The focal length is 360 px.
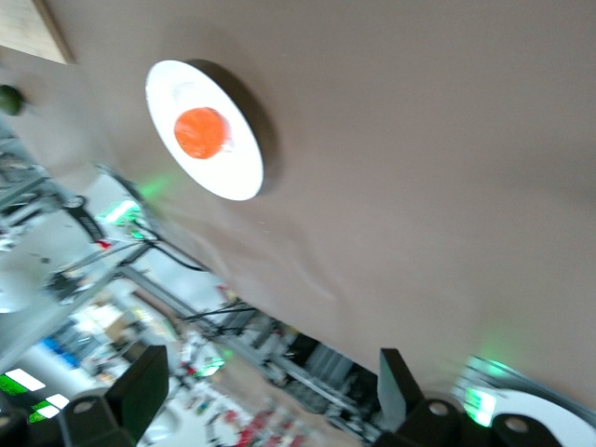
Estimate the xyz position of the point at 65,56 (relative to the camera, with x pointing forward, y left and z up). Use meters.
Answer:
(0.663, 0.436, 0.313)

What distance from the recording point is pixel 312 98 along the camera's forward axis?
1.329ft

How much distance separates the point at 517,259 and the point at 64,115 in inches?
39.13

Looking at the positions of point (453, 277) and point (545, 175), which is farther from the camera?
point (453, 277)

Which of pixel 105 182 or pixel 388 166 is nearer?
pixel 388 166

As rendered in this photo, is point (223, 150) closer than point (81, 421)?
No

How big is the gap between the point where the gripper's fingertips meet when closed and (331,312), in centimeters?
55.3

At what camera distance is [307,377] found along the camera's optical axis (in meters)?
1.336

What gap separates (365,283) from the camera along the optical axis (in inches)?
22.58

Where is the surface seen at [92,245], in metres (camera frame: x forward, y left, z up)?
(0.903, 0.524, -0.051)

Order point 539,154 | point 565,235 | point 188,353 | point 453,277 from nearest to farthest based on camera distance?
point 539,154 → point 565,235 → point 453,277 → point 188,353

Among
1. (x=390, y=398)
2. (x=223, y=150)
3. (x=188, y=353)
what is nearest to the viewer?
(x=390, y=398)

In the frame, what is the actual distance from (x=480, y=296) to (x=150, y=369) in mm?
419

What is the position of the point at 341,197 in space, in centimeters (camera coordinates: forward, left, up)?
(48.1, -5.5, 3.6)

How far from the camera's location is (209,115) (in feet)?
1.651

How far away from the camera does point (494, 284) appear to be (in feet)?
1.373

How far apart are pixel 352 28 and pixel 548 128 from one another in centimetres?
18.7

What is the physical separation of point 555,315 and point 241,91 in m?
0.456

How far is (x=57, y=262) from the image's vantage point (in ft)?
2.678

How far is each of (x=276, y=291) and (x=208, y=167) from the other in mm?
334

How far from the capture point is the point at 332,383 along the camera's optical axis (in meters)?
1.321

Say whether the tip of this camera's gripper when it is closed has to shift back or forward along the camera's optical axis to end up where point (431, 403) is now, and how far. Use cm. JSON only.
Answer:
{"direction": "back", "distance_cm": 5.7}

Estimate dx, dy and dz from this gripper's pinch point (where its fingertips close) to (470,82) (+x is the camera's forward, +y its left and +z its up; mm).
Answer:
(135, -153, 179)

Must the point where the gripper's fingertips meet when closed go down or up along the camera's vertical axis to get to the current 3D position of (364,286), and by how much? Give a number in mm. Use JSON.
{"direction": "down", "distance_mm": 39}

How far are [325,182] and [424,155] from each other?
147mm

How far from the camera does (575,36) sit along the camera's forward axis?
24.3cm

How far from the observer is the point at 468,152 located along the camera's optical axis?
13.29 inches
